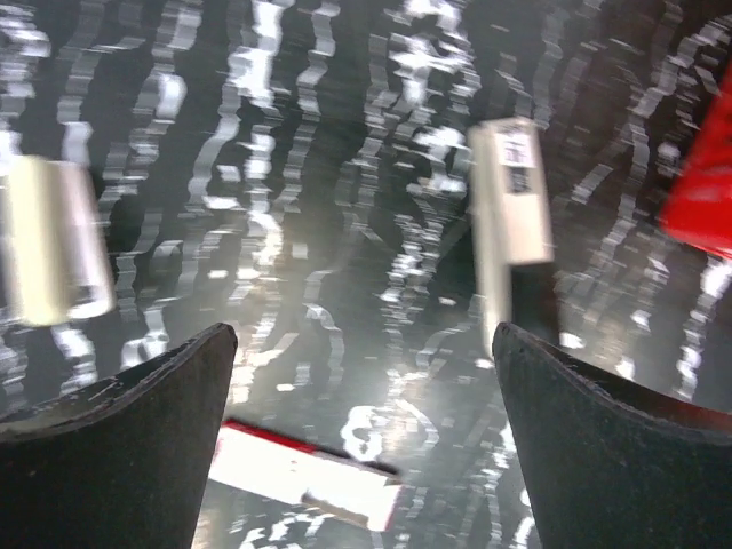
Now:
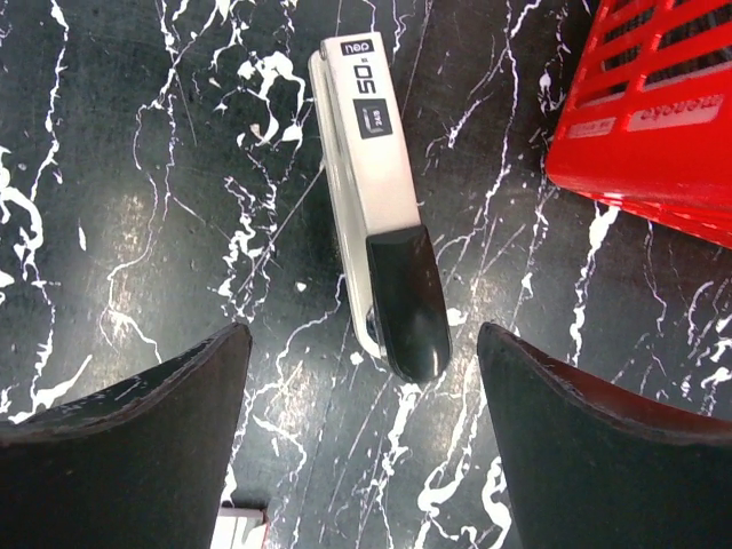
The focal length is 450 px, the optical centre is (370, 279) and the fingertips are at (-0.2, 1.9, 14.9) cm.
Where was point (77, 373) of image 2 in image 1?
[287, 344]
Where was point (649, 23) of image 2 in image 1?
out of view
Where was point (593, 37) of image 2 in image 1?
[712, 116]
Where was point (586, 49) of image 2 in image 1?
[705, 126]
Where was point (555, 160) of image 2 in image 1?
[672, 217]
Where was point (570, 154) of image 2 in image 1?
[687, 213]
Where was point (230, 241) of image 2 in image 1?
[400, 262]
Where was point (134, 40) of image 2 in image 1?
[348, 119]
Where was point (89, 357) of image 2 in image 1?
[296, 334]
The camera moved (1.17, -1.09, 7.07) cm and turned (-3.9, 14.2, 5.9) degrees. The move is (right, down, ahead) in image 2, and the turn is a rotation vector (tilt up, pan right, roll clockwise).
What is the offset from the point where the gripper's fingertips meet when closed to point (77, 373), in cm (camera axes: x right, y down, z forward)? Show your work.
Match in image 1: (287, 344)
Lens distortion: small
Corrected for the turn = (287, 344) rotated by (3.9, -14.2, -5.9) degrees = (171, 332)
Parallax in x = 171 - 77 = 94 px
Pixels from centre = 171 - 370 = -199 px
Depth = (focal length × move right - pixels from centre × move ahead) / parallax = (450 × 1.17 - (-199) × 7.07) / 94 = (526.5 - (-1406.93)) / 94 = 1933.43 / 94 = 20.6 cm
Right of the camera ≈ -13.6 cm
Down from the camera ≈ 4.4 cm
From the fingertips = (right, down, depth) - fingertips = (-13.6, 4.4, 20.6) - (-0.2, 1.9, 14.9) = (-13.4, 2.5, 5.7) cm
Is that point where the fingertips would close? no
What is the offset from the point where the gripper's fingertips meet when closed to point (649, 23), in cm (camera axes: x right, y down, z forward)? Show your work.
Match in image 1: out of view, so can't triangulate
Estimated depth ≈ 16.8 cm
Right of the camera ≈ 10.6 cm
Down from the camera ≈ -9.7 cm
From the fingertips = (right, down, depth) - fingertips = (10.6, -9.7, 16.8) - (-0.2, 1.9, 14.9) = (10.8, -11.6, 1.9) cm
Is that point where the fingertips would close? no
